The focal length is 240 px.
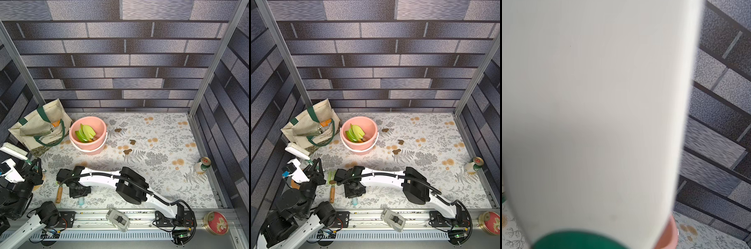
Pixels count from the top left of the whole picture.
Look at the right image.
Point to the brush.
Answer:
[580, 79]

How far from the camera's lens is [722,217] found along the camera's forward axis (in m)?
0.977

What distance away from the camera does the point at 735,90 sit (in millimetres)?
781

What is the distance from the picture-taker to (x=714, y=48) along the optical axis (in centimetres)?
71.8

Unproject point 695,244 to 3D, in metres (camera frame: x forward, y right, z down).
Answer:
(0.764, 0.208, 0.355)

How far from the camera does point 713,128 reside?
818 mm

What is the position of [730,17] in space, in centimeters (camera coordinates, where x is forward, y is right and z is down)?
(69.6, 26.2, -25.6)

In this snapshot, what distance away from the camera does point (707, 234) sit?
2.846ft

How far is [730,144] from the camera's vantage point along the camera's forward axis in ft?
2.798

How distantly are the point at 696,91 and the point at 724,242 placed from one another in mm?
518

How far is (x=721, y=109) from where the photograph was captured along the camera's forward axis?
0.796m

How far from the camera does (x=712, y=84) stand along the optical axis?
75.9 centimetres
